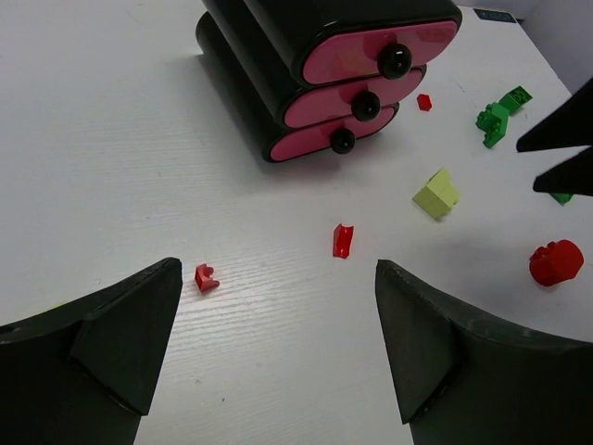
Question: Does the small red lego at (554, 263) fit in 0.035 m of space side to side?
Answer: No

Question: Does the pale yellow lego at (437, 198) fit in 0.066 m of space side to side?
Answer: Yes

Question: Which of the small red lego at (554, 263) and the green brick at (517, 97) is at the front, depth-wise?
Answer: small red lego

Question: What distance is there between the green brick at (517, 97) and the pale yellow lego at (437, 198) in m? Number only.
Answer: 0.314

